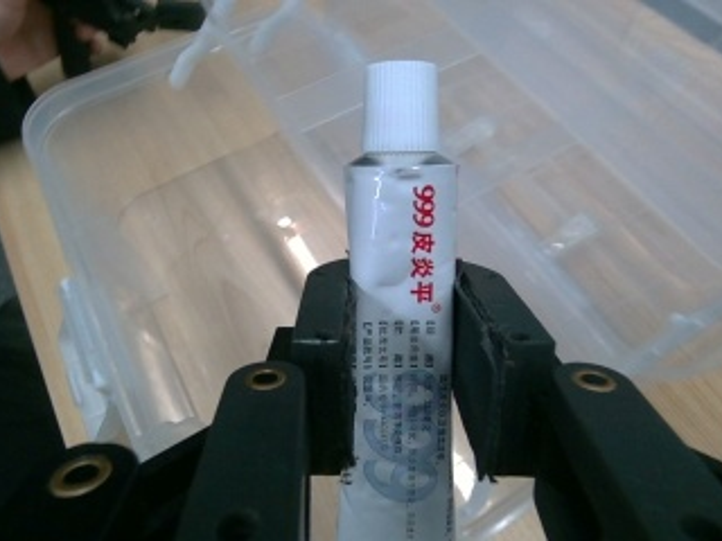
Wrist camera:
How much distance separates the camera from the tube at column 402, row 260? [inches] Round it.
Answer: Roughly 4 inches
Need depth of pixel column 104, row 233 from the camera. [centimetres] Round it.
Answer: Roughly 36 centimetres
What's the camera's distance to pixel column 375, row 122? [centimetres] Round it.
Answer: Roughly 9 centimetres
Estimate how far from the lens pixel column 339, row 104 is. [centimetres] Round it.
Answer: Roughly 41 centimetres
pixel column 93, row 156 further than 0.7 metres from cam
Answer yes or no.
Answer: No
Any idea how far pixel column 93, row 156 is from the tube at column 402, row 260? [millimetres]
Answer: Roughly 382 millimetres
